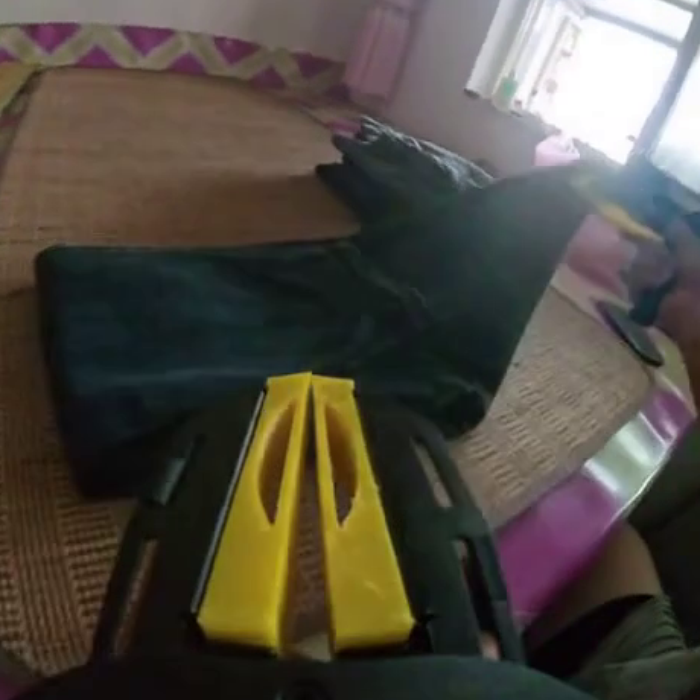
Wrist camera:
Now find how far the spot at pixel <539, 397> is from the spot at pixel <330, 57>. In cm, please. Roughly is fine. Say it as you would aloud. two hundred eight centimetres
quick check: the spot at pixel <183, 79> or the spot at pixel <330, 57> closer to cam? the spot at pixel <183, 79>
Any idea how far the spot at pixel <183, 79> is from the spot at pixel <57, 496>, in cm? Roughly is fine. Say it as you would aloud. one hundred seventy-eight centimetres
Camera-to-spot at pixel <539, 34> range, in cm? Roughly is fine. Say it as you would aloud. one hundred fifty-three centimetres
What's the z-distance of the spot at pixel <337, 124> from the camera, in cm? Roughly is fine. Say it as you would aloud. one hundred fifty centimetres
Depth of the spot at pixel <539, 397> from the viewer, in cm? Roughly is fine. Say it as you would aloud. fifty-four centimetres
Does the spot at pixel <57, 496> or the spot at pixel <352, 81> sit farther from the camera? the spot at pixel <352, 81>
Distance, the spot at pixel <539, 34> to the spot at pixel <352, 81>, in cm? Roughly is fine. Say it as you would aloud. eighty-nine centimetres
